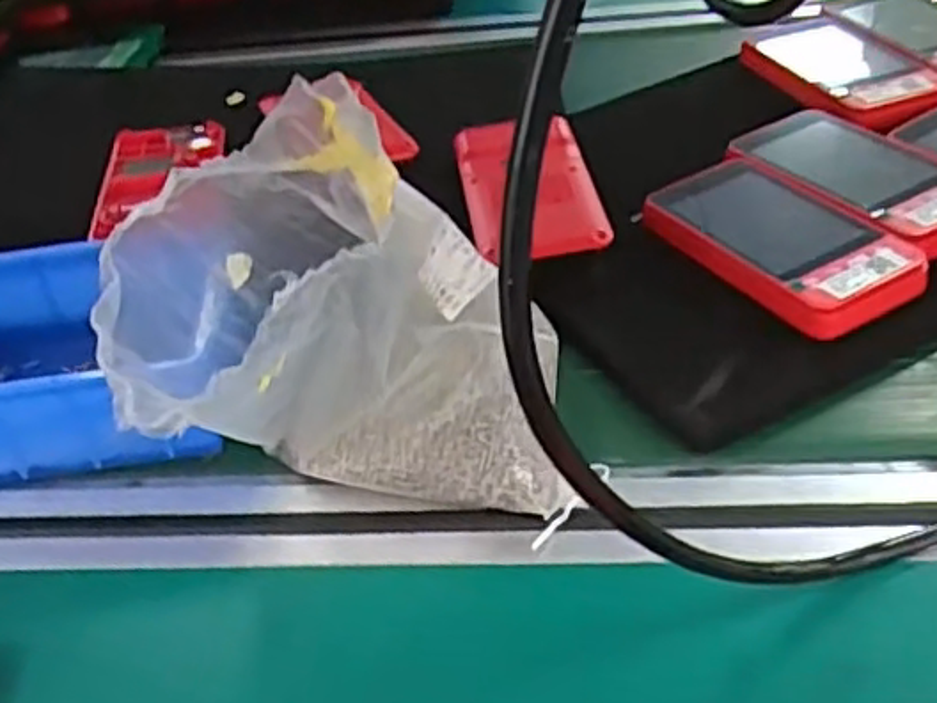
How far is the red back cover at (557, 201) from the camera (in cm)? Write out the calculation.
Edges: (465, 202), (593, 181)
Physical size ≈ 6.4 cm
Apparent size = √((593 − 465)² + (202 − 181)²) = 130 px
Focal length ≈ 1000 px
Distance = focal length × physical size / apparent size = 1000 × 6.4 / 130 = 49.2 cm
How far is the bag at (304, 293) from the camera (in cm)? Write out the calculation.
Edges: (109, 237), (571, 495)
Physical size ≈ 19.1 cm
Apparent size = √((571 − 109)² + (495 − 237)²) = 529 px
Distance = focal length × physical size / apparent size = 1000 × 19.1 / 529 = 36.1 cm
